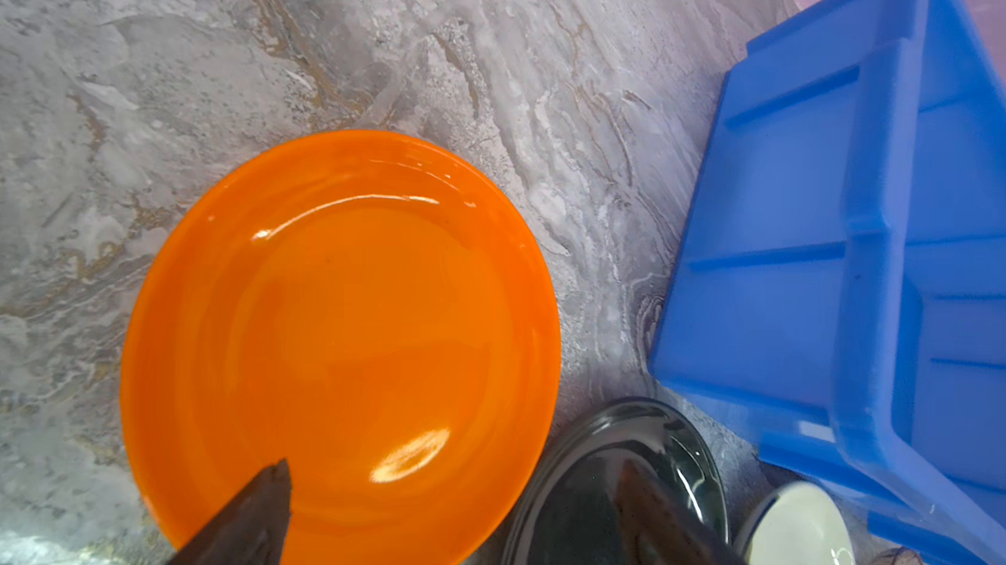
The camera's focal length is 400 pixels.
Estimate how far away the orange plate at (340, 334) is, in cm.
13.7
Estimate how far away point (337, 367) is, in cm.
14.0
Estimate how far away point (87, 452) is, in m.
0.115
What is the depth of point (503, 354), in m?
0.170
